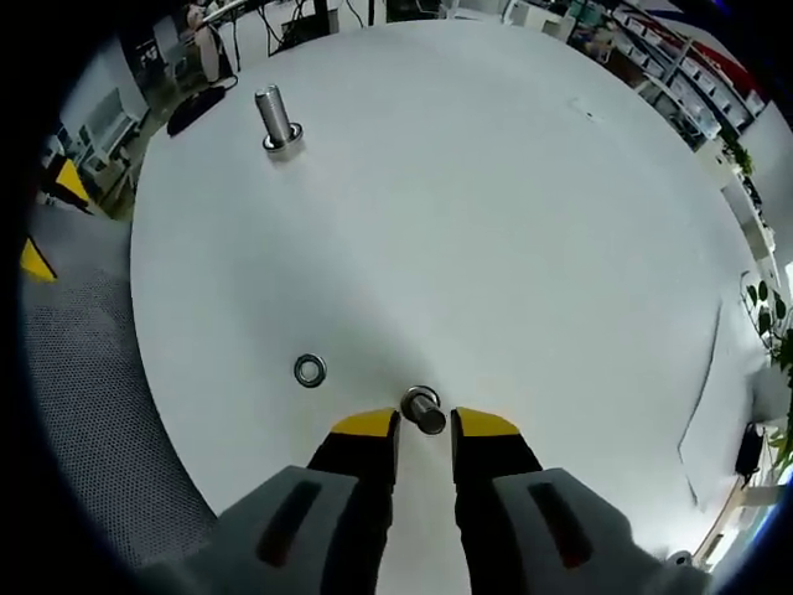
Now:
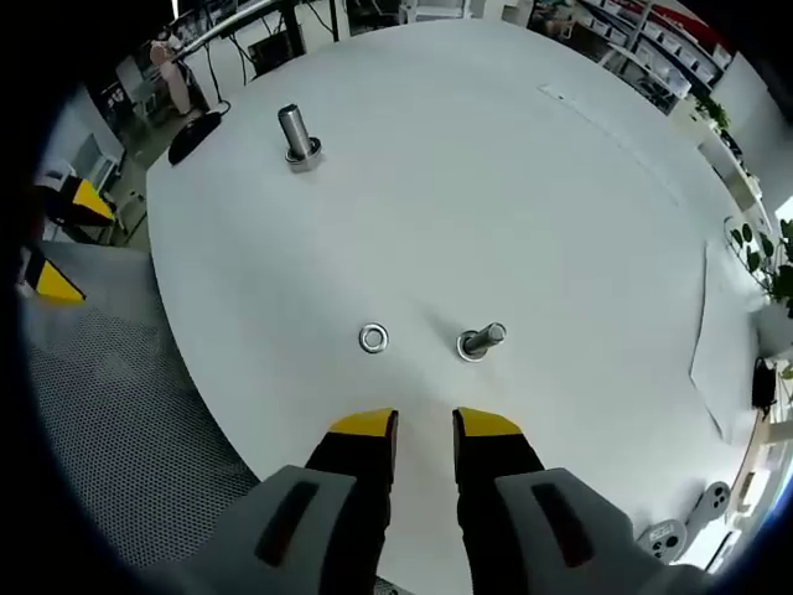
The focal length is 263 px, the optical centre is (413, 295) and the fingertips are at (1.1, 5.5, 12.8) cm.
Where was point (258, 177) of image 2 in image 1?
[236, 161]
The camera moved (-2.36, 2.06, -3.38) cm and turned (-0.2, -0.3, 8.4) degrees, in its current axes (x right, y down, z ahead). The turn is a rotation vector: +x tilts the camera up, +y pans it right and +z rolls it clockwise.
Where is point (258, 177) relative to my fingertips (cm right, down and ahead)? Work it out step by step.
Same point in image 1: (236, 161)
Lens distortion: too large to triangulate
Depth ≈ 21.9 cm
Right of the camera ≈ -16.3 cm
Down from the camera ≈ -12.4 cm
From the fingertips = (right, down, depth) - fingertips = (-16.3, -12.4, 21.9) - (1.1, 5.5, 12.8) = (-17.4, -17.9, 9.1) cm
If I closed now, would that point be between the fingertips? no
